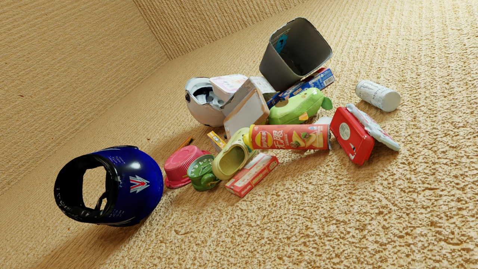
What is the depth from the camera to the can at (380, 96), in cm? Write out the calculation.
Edge pixels: (355, 86), (399, 105)
Actual size parallel to the image plane ≈ 13.2 cm
Apparent size = sqrt((399 - 355)^2 + (105 - 86)^2) = 48 px
Focal length ≈ 340 px
Distance = focal length * actual size / apparent size = 340 * 13.2 / 48 = 93.5 cm
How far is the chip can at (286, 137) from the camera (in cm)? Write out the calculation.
Edge pixels: (243, 137), (329, 137)
Actual size parallel to the image plane ≈ 23.4 cm
Apparent size = 329 - 243 = 86 px
Distance = focal length * actual size / apparent size = 340 * 23.4 / 86 = 92.5 cm
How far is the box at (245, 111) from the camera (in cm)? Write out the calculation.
Edge pixels: (271, 86), (226, 135)
Actual size parallel to the image plane ≈ 22.9 cm
Apparent size = sqrt((271 - 226)^2 + (135 - 86)^2) = 67 px
Distance = focal length * actual size / apparent size = 340 * 22.9 / 67 = 116.2 cm
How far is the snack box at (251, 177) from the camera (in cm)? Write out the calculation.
Edge pixels: (232, 193), (272, 155)
Actual size parallel to the image plane ≈ 15.6 cm
Apparent size = sqrt((272 - 232)^2 + (193 - 155)^2) = 55 px
Distance = focal length * actual size / apparent size = 340 * 15.6 / 55 = 96.4 cm
